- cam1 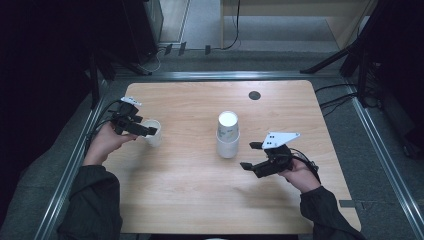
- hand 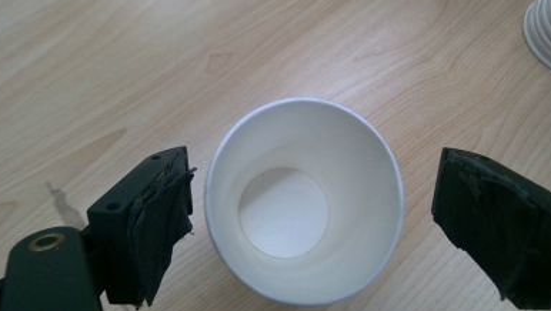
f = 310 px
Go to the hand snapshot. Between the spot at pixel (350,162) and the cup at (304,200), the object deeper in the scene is the cup at (304,200).
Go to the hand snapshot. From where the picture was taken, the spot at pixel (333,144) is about 0.141 metres away.
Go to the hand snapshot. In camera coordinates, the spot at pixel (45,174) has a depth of 0.182 metres.
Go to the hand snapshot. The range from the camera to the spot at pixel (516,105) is 0.218 metres.
